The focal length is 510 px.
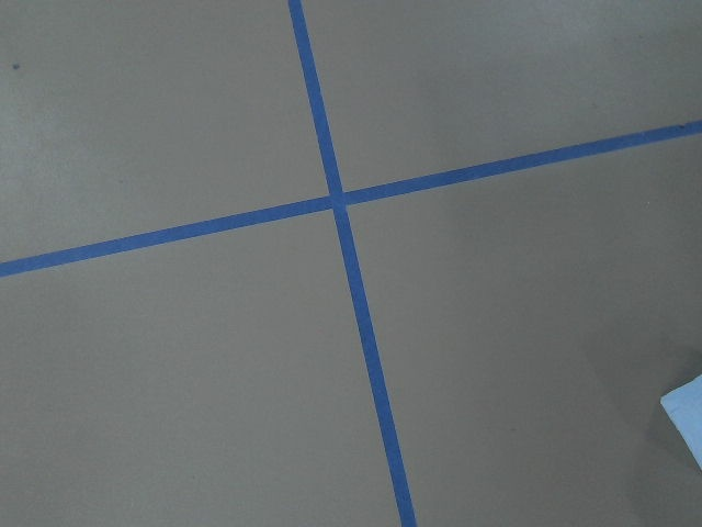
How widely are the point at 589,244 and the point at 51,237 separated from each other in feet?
1.285

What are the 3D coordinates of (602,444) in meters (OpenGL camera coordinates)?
(0.174, -0.124, -0.352)

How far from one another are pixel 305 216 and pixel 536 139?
0.183 metres

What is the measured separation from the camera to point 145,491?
34.5 cm

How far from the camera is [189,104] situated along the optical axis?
38.3 cm

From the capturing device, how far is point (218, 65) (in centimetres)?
38.7

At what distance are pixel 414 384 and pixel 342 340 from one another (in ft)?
0.192

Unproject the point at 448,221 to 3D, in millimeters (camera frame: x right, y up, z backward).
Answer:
(71, 33, -373)

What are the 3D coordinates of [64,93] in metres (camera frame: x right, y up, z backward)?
(-0.217, 0.130, -0.384)

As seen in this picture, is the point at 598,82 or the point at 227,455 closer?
the point at 227,455

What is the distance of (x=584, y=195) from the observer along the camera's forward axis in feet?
1.235

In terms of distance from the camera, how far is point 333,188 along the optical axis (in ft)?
1.231

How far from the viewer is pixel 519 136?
0.382m

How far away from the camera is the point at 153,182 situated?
37.4cm

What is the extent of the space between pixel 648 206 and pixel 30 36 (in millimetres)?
486

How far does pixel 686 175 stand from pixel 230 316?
1.155ft

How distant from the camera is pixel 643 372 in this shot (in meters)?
0.359

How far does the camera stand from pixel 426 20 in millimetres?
394

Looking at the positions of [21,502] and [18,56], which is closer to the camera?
[21,502]

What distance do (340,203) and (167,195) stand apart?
127 millimetres
